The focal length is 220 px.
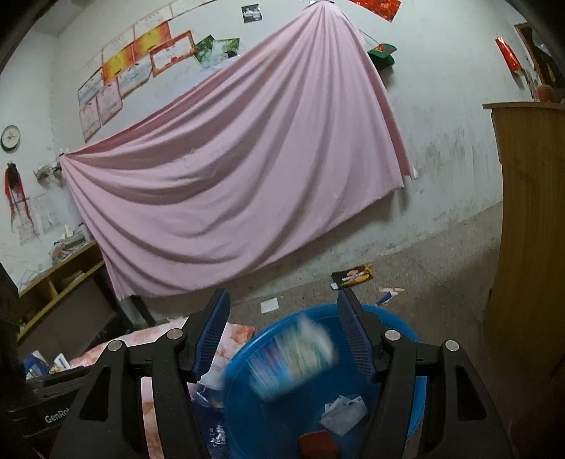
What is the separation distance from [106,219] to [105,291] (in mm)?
650

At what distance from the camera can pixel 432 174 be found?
0.979 m

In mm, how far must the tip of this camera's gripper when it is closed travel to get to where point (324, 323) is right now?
218

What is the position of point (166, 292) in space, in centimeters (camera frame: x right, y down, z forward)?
(-63.7, 32.0, 106.4)

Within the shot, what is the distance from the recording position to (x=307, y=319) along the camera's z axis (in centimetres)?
31.9

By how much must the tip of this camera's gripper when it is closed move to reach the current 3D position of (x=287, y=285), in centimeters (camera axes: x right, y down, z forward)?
(3.7, 24.3, 106.6)

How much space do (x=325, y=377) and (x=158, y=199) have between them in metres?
1.049

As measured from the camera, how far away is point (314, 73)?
2.603ft

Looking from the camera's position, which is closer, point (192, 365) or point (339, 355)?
point (192, 365)

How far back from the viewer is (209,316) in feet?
0.287

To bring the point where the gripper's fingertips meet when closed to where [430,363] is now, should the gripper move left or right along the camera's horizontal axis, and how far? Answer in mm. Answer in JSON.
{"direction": "right", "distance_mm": 55}

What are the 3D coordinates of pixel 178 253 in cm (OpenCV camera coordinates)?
(-50.8, 9.0, 100.4)

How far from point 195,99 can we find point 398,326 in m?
1.105

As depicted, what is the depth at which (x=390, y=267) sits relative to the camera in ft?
3.411

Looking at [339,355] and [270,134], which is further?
[270,134]

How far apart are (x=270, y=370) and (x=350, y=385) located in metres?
0.177

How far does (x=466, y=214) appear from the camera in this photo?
1.050 meters

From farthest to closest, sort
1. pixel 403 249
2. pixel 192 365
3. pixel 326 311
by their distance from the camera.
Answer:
pixel 403 249 → pixel 326 311 → pixel 192 365

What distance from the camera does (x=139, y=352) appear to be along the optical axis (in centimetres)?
6.4

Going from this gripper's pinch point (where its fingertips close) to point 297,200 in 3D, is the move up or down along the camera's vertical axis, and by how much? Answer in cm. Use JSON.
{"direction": "up", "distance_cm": 19.0}

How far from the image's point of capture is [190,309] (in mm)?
1252

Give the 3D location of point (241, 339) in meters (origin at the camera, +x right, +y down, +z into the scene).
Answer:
(-0.067, 0.180, 0.340)

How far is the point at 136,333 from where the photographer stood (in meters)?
0.323

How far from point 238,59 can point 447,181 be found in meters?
1.323

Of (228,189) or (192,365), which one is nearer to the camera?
(192,365)

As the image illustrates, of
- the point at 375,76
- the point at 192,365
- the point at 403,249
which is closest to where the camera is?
the point at 192,365

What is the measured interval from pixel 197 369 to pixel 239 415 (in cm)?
25.7
